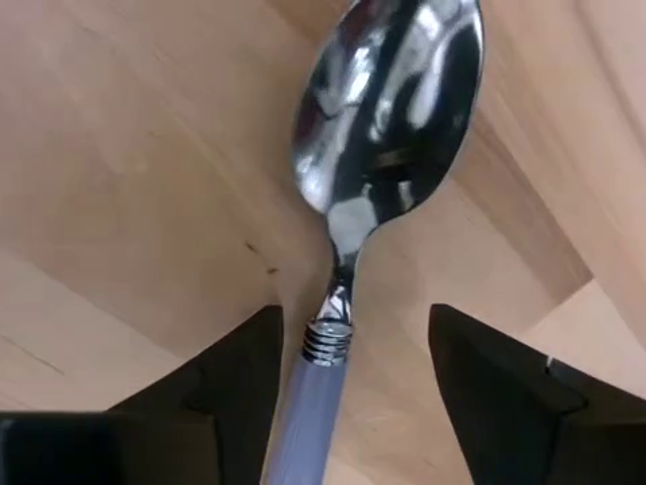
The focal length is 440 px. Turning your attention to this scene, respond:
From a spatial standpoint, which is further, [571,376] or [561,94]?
[561,94]

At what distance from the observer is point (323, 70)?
0.074 meters

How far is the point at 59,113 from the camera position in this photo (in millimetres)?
77

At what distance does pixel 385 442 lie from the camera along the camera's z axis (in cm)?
12.3

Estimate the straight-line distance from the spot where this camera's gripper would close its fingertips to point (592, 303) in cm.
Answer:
6.3

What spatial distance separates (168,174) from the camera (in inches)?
3.32

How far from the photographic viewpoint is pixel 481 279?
107 millimetres

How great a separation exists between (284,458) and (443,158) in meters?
0.081

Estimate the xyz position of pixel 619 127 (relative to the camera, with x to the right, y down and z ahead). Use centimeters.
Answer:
(6.7, -2.6, 9.8)

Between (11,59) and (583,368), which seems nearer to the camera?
(11,59)

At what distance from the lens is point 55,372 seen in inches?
3.80

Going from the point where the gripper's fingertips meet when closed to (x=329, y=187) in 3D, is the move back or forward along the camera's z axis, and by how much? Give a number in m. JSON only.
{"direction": "back", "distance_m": 0.028}

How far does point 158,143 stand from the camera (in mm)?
82

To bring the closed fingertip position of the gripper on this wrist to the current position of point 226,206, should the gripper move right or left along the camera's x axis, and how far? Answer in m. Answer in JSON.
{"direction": "left", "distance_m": 0.029}

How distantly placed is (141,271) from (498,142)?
8.1 cm

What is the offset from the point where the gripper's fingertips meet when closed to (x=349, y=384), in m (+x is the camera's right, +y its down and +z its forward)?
(-0.003, 0.017, 0.003)

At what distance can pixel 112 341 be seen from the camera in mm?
96

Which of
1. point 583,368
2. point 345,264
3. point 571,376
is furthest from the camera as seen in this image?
point 583,368

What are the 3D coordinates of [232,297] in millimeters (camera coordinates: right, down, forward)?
(-20, 12, 97)

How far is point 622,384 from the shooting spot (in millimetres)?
132

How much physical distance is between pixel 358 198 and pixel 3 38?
0.066 meters

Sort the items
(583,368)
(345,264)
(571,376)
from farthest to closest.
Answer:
(583,368) > (345,264) > (571,376)

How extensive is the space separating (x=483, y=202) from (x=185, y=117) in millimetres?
66

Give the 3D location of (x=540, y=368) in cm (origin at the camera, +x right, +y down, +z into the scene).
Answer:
(3.6, 2.1, 7.2)

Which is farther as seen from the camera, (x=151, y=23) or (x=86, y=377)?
(x=86, y=377)

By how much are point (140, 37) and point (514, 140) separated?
0.077 metres

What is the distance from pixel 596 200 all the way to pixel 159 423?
0.107 m
